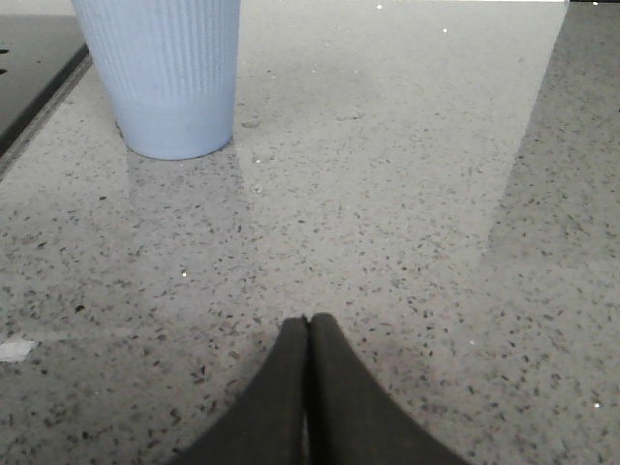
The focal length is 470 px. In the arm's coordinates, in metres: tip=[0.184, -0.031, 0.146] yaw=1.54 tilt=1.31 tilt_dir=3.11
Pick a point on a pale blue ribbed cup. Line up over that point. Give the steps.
Pale blue ribbed cup: at (165, 53)
Going straight down, the gripper lands at: (317, 415)
Gap right in the image ~ -0.061 m
Gap up in the image ~ 0.127 m
Image right, in the arm's axes = (cos(yaw), sin(yaw)) = (cos(1.54), sin(1.54)) = (0.031, 1.000)
Image up, in the arm's axes = (-sin(yaw), cos(yaw)) = (-1.000, 0.031)
Move = gap right * image right + gap up * image up = -0.061 * (0.031, 1.000) + 0.127 * (-1.000, 0.031) = (-0.129, -0.057) m
Target = tip + move = (0.184, -0.031) + (-0.129, -0.057) = (0.055, -0.088) m
Distance to move = sqrt((-0.129)**2 + (-0.057)**2) = 0.141 m
Lined up already (within 0.02 m)? 0.141 >= 0.02, so no
